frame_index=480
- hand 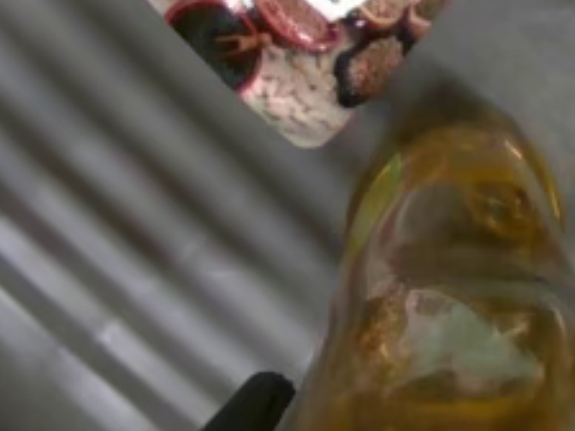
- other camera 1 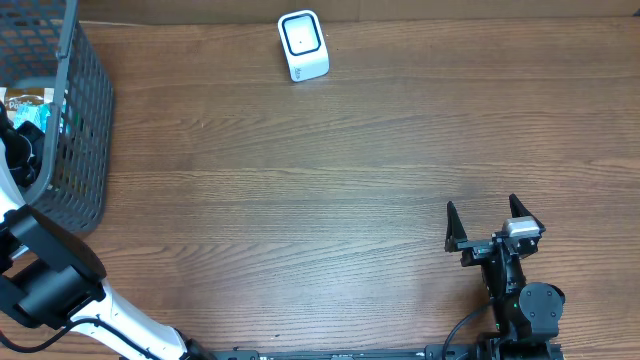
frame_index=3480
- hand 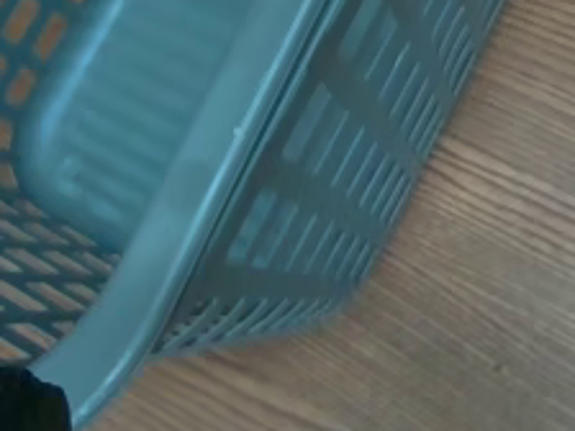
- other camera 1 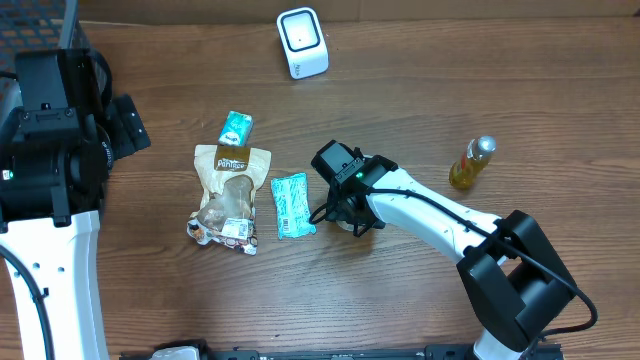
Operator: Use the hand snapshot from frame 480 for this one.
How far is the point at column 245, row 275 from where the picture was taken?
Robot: about 19.6 centimetres
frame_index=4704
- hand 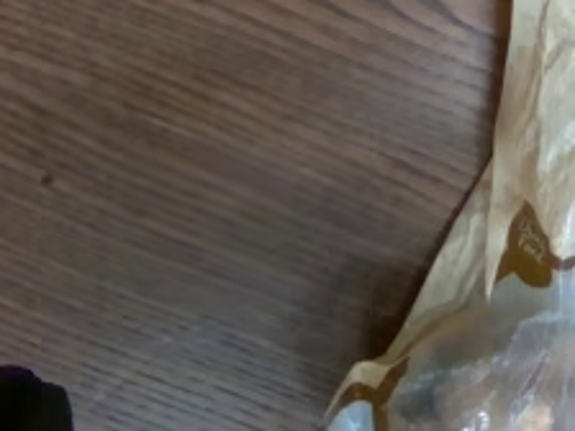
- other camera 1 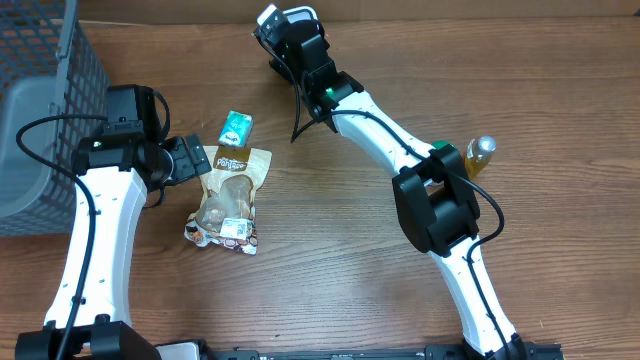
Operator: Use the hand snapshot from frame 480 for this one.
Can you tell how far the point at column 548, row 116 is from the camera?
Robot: about 17.5 centimetres
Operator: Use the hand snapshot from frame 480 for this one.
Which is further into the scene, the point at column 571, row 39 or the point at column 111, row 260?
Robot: the point at column 111, row 260
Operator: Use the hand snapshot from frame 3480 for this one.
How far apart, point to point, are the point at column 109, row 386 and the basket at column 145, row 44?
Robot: about 35.5 centimetres
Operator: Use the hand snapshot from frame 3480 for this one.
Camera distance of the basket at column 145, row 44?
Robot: about 51.5 centimetres
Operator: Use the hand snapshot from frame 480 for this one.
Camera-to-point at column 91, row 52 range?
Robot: about 18.5 centimetres
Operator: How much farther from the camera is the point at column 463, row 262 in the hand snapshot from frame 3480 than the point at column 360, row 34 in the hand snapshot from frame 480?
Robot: 28.4 centimetres
